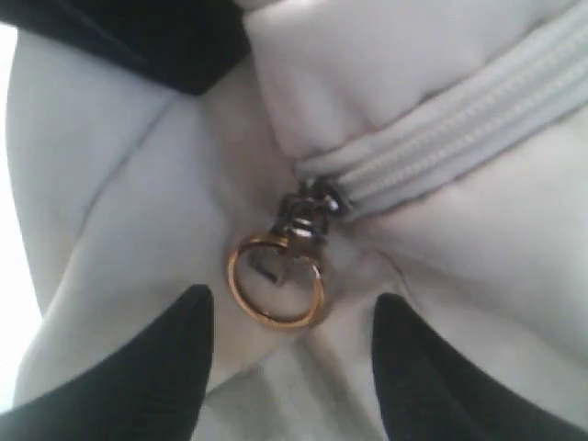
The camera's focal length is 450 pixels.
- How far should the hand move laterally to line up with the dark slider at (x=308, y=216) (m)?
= right by 0.004
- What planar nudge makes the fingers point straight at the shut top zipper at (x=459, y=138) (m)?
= right by 0.034, then up by 0.052
